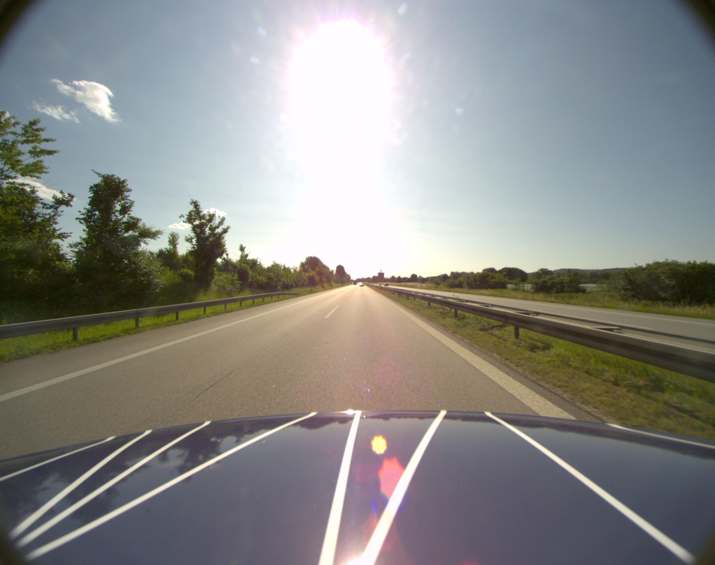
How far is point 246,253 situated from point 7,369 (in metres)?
35.0

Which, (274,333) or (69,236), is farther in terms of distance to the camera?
(69,236)

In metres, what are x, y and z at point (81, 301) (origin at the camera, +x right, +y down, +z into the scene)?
(-12.00, 0.72, 10.87)

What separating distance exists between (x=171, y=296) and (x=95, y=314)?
5.09 metres

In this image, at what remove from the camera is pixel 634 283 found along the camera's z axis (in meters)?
23.7

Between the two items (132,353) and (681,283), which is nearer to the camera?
(132,353)

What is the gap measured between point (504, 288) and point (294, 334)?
47880mm

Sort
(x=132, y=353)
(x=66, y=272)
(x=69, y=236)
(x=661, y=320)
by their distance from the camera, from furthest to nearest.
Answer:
(x=69, y=236) > (x=66, y=272) > (x=661, y=320) > (x=132, y=353)

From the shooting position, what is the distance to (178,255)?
22205 millimetres

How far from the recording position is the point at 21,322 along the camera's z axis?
29.5ft

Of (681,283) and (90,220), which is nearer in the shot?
(90,220)

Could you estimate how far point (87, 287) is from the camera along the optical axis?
11061 mm

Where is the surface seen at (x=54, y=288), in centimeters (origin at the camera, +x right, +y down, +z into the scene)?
(-1313, 16, 1082)

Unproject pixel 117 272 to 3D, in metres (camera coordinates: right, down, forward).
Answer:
(-12.61, -0.66, 13.10)

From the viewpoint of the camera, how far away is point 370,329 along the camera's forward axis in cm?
879

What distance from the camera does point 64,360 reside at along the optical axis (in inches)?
241

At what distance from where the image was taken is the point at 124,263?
12.6 m

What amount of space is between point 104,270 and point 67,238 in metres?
4.04

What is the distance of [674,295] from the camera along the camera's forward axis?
20439 millimetres

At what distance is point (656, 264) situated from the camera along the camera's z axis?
2201 centimetres

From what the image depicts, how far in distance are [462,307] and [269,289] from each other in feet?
98.2

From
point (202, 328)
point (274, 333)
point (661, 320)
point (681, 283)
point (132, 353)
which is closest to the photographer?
point (132, 353)

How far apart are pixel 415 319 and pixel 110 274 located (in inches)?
598
